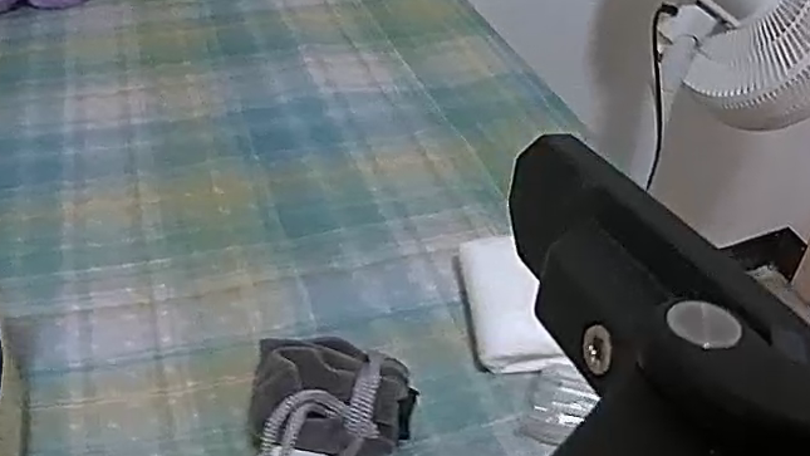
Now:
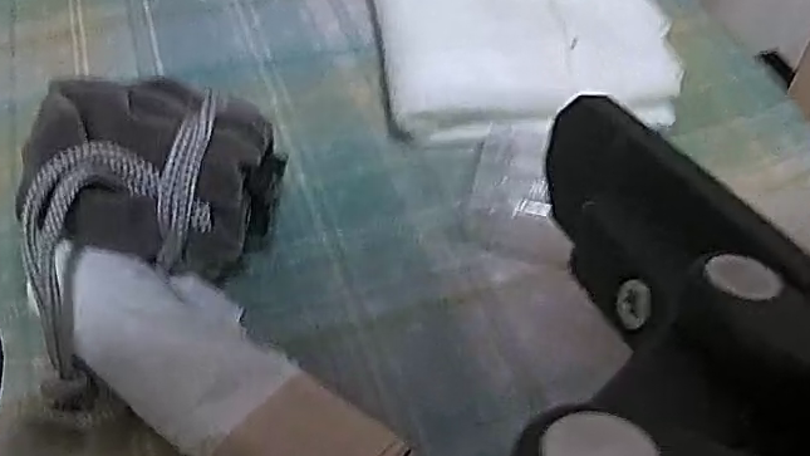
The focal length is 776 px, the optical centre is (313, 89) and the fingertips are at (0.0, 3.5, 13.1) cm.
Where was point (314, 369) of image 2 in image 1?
out of view
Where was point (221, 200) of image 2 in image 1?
[383, 420]
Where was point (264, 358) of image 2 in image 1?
out of view
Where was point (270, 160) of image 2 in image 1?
[411, 394]
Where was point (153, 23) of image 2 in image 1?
[303, 284]
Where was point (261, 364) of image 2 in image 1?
out of view
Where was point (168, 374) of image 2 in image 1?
out of view
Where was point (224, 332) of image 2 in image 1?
out of view
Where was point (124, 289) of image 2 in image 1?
out of view
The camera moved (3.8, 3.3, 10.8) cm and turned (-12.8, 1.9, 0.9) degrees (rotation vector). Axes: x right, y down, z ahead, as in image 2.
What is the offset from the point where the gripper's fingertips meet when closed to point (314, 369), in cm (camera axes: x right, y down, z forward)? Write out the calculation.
Match in image 1: out of view, so can't triangulate
Depth ≈ 17.0 cm
Right of the camera ≈ 0.0 cm
Down from the camera ≈ 6.4 cm
From the fingertips = (right, down, depth) − fingertips = (0.0, 6.4, 17.0) − (0.0, 3.5, 13.1) = (0.0, 2.9, 3.9) cm
Between the fingers? no
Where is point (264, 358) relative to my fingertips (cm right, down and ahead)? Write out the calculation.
Match in image 1: out of view, so can't triangulate
Depth ≈ 15.9 cm
Right of the camera ≈ -1.0 cm
Down from the camera ≈ 5.8 cm
From the fingertips = (right, down, depth) − fingertips = (-1.0, 5.8, 15.9) − (0.0, 3.5, 13.1) = (-1.0, 2.3, 2.8) cm
Between the fingers? no
